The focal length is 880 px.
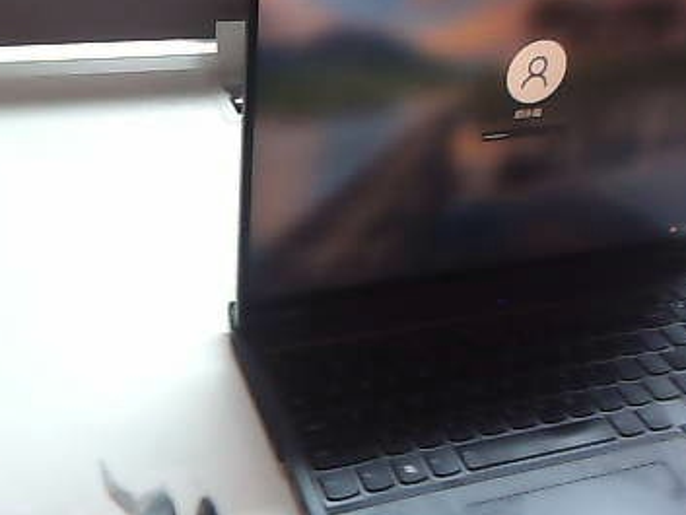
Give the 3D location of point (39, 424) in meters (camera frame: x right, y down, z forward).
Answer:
(-0.170, 0.094, 0.494)

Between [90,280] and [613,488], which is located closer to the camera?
[613,488]

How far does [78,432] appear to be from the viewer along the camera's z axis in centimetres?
49.2

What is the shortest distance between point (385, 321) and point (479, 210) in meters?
0.091

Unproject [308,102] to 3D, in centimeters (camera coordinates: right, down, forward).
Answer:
(-1.9, -8.5, 47.6)

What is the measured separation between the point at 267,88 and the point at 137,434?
206 mm

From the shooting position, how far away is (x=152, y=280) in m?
0.607

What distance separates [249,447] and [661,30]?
34.3cm

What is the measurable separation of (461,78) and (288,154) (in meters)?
0.108

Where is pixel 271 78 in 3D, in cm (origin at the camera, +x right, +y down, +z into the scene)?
(-3.8, -9.5, 46.0)

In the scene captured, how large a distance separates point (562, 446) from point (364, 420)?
10.8cm

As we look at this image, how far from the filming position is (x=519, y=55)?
20.04 inches

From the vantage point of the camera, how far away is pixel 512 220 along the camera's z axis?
581 millimetres

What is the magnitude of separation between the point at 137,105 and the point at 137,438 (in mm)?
407

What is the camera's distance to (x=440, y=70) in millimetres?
495

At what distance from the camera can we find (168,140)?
0.767 metres

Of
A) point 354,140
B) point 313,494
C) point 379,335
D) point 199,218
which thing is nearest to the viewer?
point 313,494

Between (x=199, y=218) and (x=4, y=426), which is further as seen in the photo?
(x=199, y=218)

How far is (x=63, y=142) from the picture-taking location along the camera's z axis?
74.3 centimetres

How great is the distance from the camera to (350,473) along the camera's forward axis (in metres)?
0.469

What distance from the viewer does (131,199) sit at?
685mm

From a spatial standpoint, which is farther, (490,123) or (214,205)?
(214,205)

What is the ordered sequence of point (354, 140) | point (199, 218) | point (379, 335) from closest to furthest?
point (354, 140)
point (379, 335)
point (199, 218)
